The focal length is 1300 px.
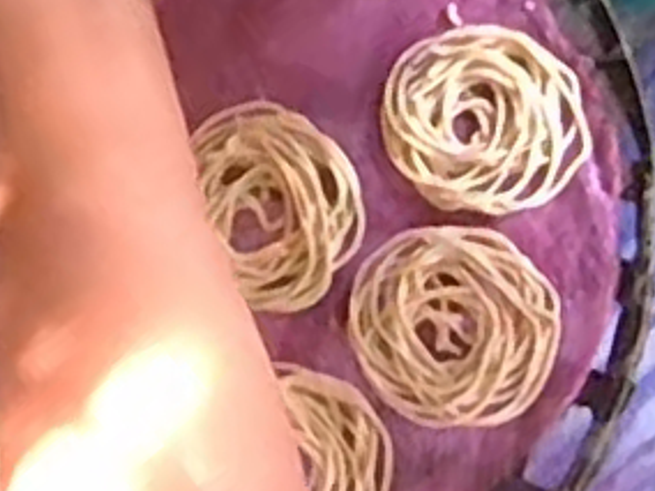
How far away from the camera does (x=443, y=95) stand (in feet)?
1.575

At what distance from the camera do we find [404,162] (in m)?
0.478

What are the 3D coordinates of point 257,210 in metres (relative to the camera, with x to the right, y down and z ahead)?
(-0.025, -0.012, 0.480)

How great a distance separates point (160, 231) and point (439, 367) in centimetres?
12.8

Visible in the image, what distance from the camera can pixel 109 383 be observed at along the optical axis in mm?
348

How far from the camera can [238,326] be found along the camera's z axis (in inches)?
14.77

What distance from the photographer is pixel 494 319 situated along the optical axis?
1.506ft

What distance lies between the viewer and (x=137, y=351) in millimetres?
354

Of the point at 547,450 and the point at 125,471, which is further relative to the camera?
the point at 547,450

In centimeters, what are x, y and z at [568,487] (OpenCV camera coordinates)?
(8.4, 8.4, 44.2)

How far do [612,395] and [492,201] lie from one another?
8.2 centimetres

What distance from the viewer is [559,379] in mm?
454

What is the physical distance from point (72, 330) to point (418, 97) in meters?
0.179

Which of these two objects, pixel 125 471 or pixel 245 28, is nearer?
pixel 125 471

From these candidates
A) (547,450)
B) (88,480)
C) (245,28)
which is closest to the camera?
(88,480)

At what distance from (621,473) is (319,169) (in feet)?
0.533

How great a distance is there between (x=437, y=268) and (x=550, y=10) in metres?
0.111

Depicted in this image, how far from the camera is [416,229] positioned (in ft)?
1.537

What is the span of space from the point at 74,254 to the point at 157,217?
0.026 meters

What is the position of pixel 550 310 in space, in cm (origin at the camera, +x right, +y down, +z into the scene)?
(8.0, 2.3, 46.0)

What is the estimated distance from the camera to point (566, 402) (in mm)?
452

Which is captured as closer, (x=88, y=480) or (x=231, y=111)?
(x=88, y=480)

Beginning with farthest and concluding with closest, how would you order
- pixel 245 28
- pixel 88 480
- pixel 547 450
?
pixel 245 28 > pixel 547 450 > pixel 88 480
